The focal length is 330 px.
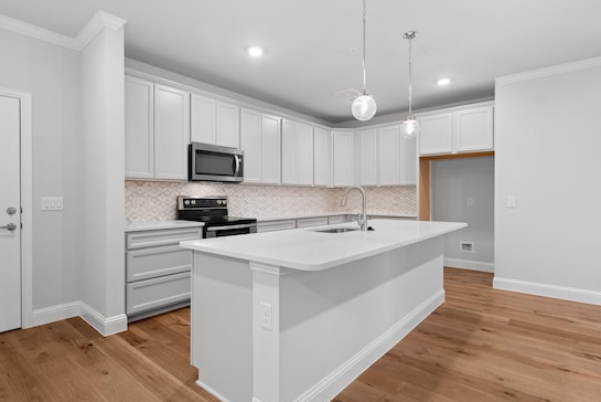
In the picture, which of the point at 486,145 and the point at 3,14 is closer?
the point at 3,14

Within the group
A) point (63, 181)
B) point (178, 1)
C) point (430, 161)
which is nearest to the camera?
point (178, 1)

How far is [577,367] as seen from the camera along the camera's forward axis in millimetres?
2375

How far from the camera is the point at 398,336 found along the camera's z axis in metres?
2.70

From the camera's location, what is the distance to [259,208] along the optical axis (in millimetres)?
5125

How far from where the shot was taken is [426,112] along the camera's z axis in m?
5.19

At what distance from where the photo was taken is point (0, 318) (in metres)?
2.66

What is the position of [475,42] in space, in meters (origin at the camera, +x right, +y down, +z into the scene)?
(1.69, -1.53, 3.33)

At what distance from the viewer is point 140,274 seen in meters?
3.00

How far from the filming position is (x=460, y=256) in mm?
5539

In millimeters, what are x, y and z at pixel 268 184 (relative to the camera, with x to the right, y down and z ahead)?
(-493, -241, 5034)

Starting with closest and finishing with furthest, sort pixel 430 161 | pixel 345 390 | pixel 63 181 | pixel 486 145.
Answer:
pixel 345 390 < pixel 63 181 < pixel 486 145 < pixel 430 161

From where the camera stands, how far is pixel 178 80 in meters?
4.04

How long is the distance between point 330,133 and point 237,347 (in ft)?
15.9

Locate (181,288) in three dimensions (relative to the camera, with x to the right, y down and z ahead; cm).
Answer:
(-122, 90, 334)

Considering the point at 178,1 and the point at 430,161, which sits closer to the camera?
the point at 178,1

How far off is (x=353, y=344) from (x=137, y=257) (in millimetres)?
2057

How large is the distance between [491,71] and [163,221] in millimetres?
4252

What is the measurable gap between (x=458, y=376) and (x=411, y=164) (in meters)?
3.75

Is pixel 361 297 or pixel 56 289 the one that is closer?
pixel 361 297

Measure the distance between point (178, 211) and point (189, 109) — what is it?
1.20 meters

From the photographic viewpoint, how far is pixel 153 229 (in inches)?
122

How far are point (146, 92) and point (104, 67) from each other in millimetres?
658
